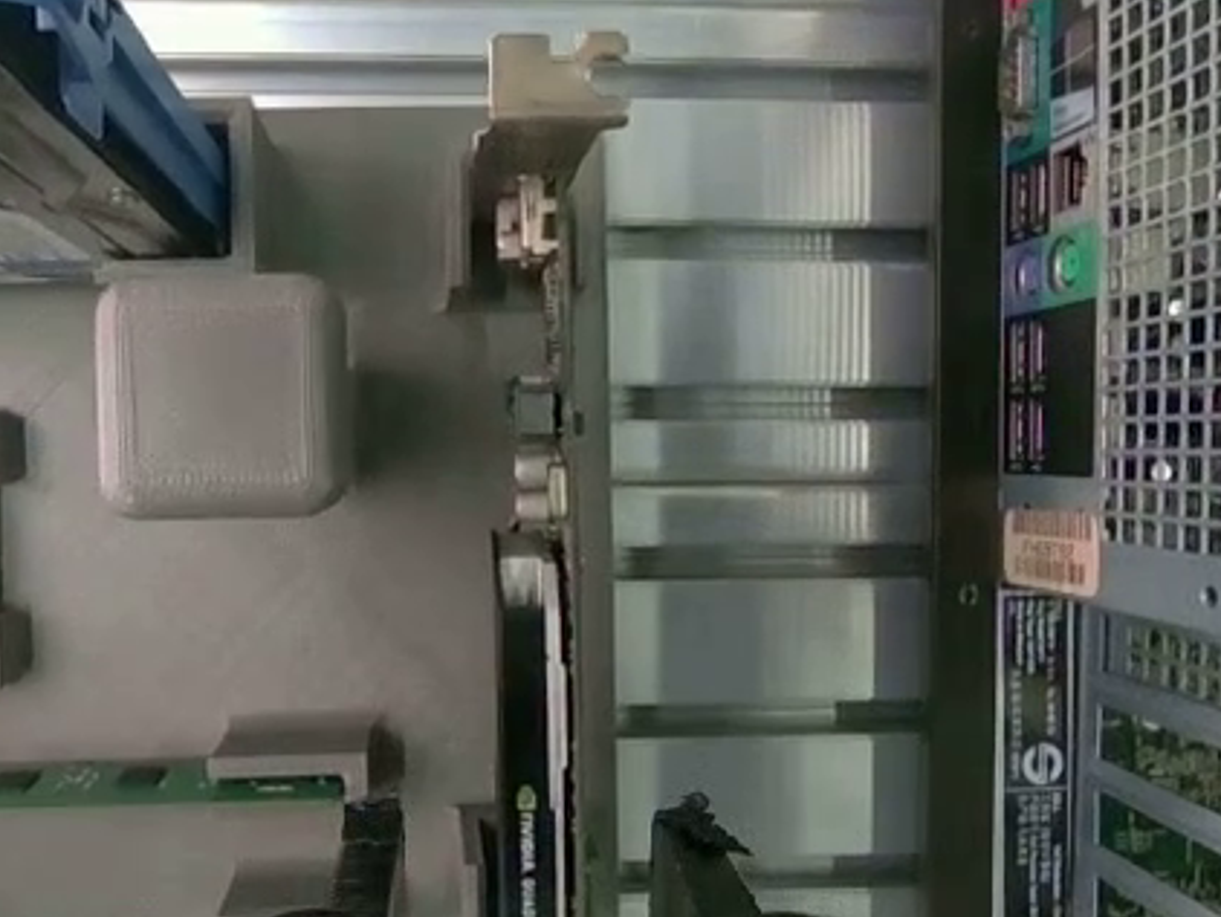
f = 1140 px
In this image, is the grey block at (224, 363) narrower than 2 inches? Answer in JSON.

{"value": true}

